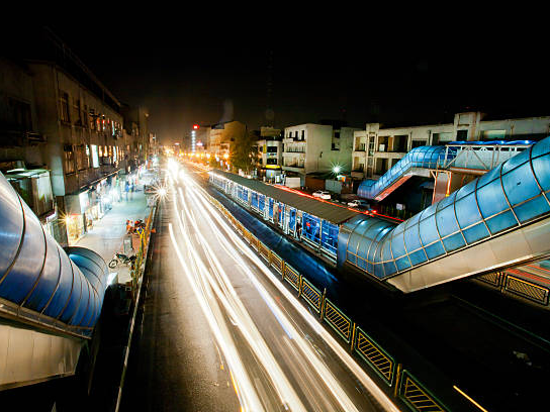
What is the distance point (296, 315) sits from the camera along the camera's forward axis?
426 inches

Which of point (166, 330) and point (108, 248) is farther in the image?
point (108, 248)

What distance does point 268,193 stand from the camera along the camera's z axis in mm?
25380

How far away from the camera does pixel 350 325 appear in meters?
8.80

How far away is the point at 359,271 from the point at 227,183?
3284 cm

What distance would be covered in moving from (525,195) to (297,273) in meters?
8.54

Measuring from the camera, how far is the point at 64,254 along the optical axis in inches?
216

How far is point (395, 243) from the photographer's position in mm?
10937

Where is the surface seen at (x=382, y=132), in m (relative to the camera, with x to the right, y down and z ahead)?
(14.88, -10.11, 36.24)

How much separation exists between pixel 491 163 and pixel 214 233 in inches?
772

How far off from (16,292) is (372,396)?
26.5 feet

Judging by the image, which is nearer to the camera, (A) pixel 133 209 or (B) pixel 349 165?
(A) pixel 133 209

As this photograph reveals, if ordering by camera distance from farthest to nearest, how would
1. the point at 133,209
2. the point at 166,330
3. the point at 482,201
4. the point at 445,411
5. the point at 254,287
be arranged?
1. the point at 133,209
2. the point at 254,287
3. the point at 166,330
4. the point at 482,201
5. the point at 445,411

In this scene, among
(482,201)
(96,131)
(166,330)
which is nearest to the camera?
(482,201)

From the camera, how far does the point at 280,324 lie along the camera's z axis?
1032 centimetres

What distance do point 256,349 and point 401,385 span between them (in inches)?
177

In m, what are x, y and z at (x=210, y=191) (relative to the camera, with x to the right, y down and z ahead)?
(-10.93, -2.52, 46.14)

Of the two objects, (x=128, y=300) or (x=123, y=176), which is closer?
(x=128, y=300)

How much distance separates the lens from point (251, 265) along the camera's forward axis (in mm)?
15794

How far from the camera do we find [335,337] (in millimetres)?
9453

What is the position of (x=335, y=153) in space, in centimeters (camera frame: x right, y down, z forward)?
(1180, -1016, 5161)

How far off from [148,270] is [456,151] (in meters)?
22.8

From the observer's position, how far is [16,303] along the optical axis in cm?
383
